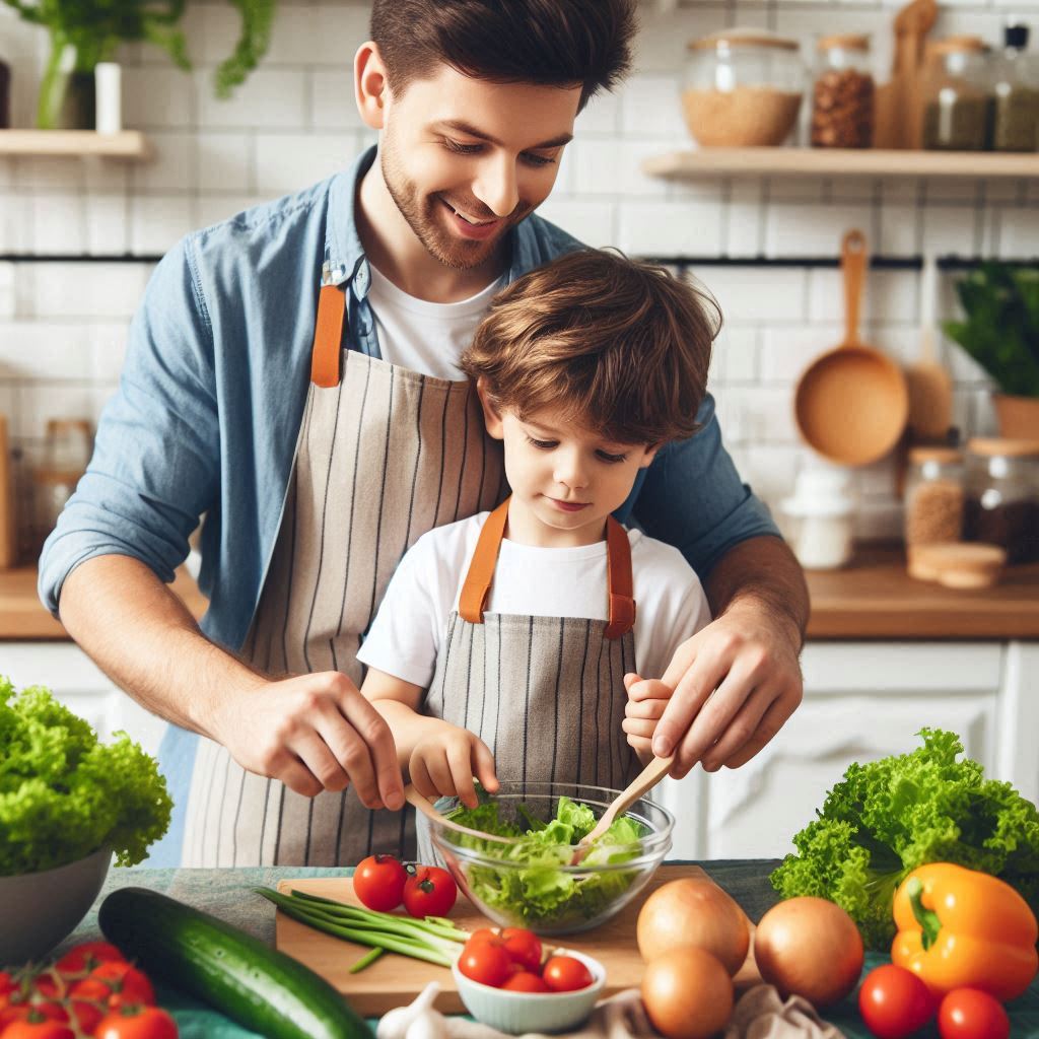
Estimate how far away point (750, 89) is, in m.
2.652
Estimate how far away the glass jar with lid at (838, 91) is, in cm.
272.1
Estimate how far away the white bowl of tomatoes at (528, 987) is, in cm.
99.1
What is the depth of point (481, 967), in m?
0.996
